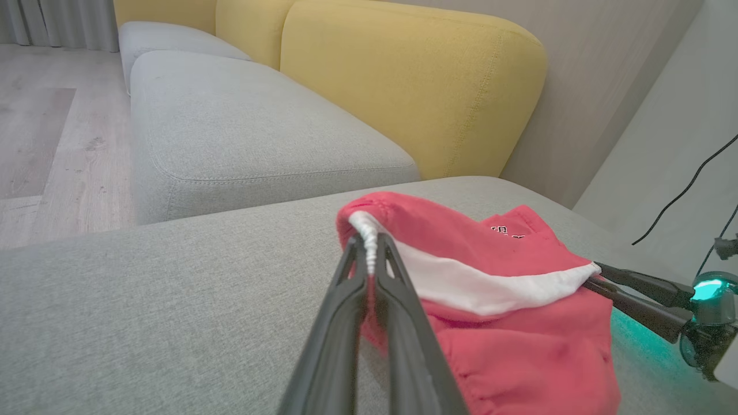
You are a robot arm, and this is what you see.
nearer the camera, the point at (249, 36) or the point at (107, 27):
the point at (249, 36)
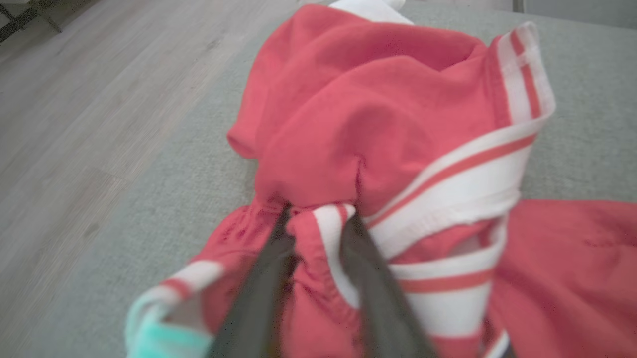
nearer the camera, the point at (165, 38) or the point at (57, 223):
the point at (57, 223)
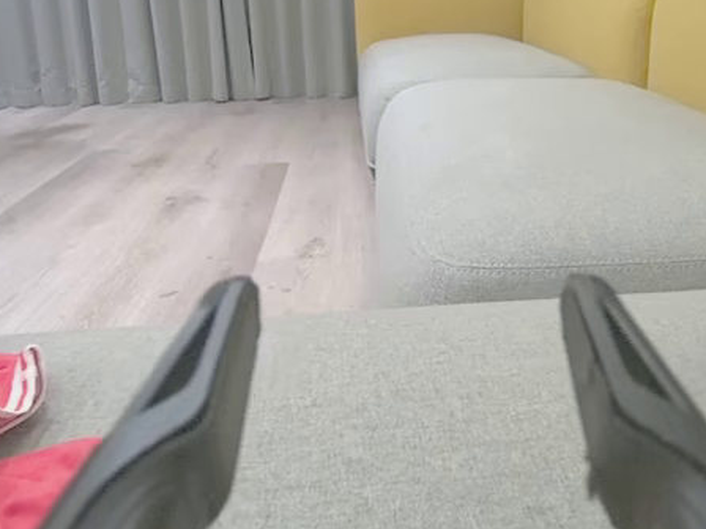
nearer the camera, the point at (483, 487) or the point at (453, 29):
the point at (483, 487)
